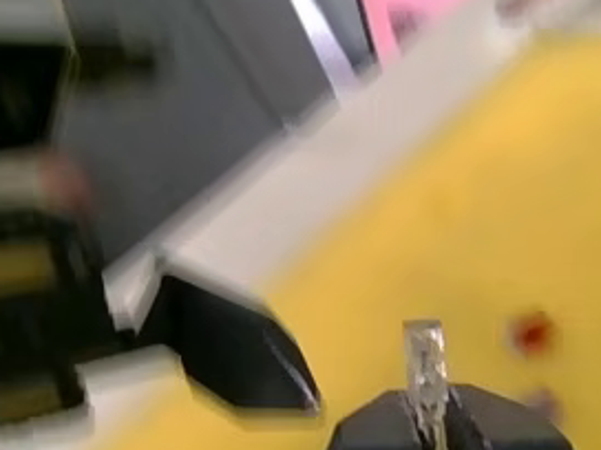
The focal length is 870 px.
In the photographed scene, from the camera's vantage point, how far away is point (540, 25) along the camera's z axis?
728 mm

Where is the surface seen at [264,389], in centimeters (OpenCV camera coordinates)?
(-0.8, 3.8, 19.7)

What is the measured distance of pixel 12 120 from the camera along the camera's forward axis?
0.228m

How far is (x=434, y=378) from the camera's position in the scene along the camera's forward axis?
9.2 centimetres

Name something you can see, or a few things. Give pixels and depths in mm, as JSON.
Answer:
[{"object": "small pale fuse", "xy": [423, 358], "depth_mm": 95}]

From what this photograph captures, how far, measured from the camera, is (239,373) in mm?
205

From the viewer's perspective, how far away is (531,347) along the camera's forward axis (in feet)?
1.241

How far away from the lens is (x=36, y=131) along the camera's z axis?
0.235 m

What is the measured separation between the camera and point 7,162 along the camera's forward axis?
0.237m

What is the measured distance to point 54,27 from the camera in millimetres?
219
